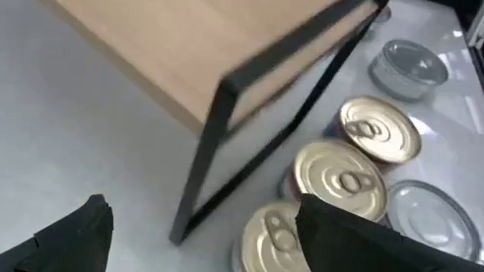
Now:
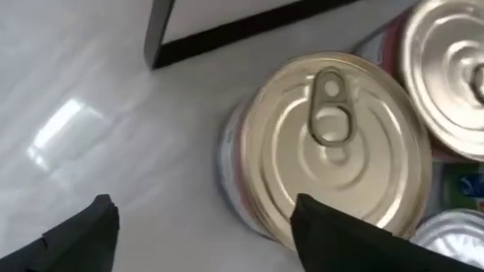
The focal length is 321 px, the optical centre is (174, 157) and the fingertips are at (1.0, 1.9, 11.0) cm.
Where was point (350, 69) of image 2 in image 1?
[282, 207]
